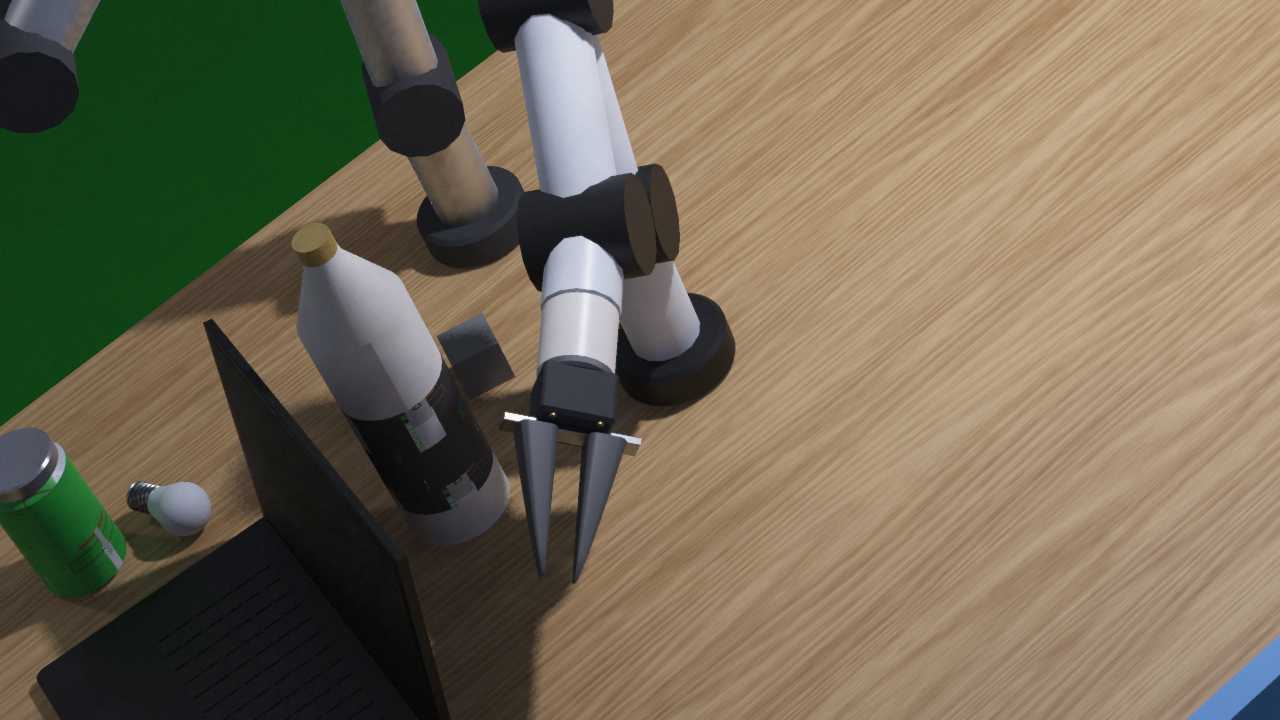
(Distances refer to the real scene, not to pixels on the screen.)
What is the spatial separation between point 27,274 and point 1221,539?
2.369 metres

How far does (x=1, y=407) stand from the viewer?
3808mm

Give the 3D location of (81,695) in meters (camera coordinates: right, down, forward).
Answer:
(-0.446, 0.268, 2.246)

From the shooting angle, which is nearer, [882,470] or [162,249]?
[882,470]

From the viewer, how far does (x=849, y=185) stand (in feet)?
7.829

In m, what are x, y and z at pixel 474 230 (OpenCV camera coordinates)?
(-0.144, -0.113, 2.444)

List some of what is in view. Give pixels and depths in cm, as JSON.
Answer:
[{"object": "jar", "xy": [55, 516], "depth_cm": 227.1}, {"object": "bulb", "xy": [172, 505], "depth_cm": 231.8}]

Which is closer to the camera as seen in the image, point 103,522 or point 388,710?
point 388,710

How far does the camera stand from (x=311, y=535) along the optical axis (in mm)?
2173

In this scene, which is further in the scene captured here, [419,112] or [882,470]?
[419,112]

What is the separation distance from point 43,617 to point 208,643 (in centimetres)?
18.1

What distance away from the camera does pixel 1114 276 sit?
221.9 centimetres

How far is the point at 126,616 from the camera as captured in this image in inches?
90.17

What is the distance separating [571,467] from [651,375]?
9.8 centimetres

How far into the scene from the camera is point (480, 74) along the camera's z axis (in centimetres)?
264.8

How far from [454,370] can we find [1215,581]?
26.41 inches

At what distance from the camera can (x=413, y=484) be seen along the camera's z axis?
7.201 ft

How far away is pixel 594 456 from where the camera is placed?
1965 millimetres
